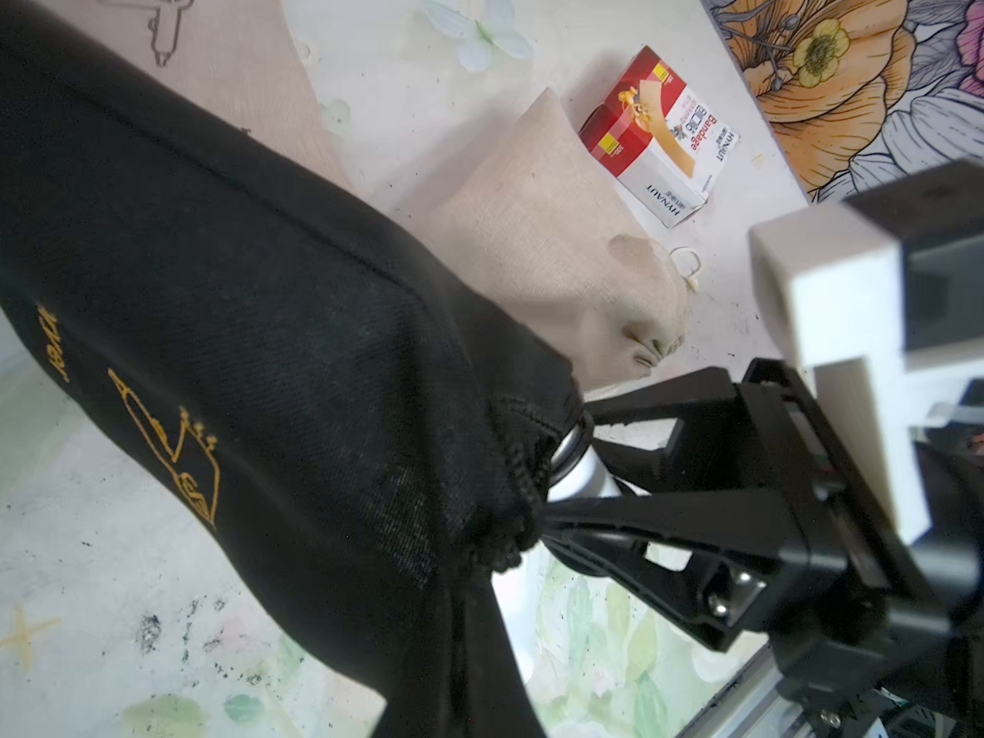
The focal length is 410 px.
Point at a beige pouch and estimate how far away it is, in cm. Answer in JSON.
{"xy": [538, 234], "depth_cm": 27.5}
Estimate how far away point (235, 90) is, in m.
0.258
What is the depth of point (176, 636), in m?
0.241
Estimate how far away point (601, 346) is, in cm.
28.5
